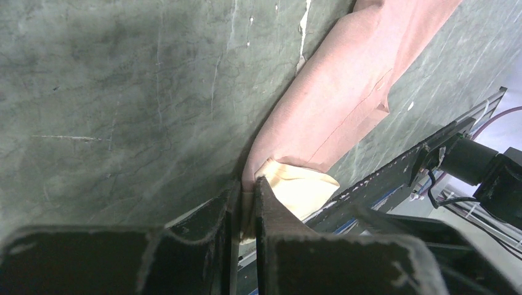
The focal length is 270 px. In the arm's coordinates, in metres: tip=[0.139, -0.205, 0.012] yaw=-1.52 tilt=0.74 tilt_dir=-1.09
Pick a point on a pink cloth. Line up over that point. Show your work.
Pink cloth: at (330, 109)
Spot straight below the gripper: (243, 174)
Offset right in the image ≈ 0.065 m
Offset up in the image ≈ 0.025 m
Image right, in the arm's axes = (cos(yaw), sin(yaw)) = (cos(-1.52), sin(-1.52)) = (0.051, -0.999)
Image up, in the arm's axes = (-sin(yaw), cos(yaw)) = (0.999, 0.051)
Move = offset right × image right + offset up × image up = 0.065 × (0.051, -0.999) + 0.025 × (0.999, 0.051) = (0.028, -0.064) m
Target = tip + move = (0.139, -0.205) + (0.028, -0.064) = (0.167, -0.269) m
Distance to move = √(0.028² + (-0.064)²) = 0.070 m
Lined up before moving (within 0.02 m)? 0.070 ≥ 0.02, so no
